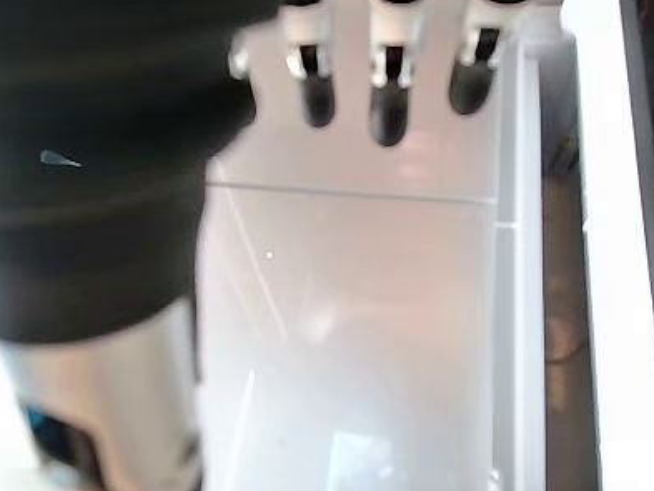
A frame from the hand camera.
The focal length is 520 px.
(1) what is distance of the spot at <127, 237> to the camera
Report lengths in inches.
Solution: about 2.4 in
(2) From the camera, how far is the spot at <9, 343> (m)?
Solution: about 0.065 m
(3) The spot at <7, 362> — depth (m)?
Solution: about 0.067 m
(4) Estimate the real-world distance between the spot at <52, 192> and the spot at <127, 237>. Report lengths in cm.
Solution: about 0.9 cm
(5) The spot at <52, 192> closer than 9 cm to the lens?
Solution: yes
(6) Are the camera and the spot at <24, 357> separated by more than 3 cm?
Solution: yes
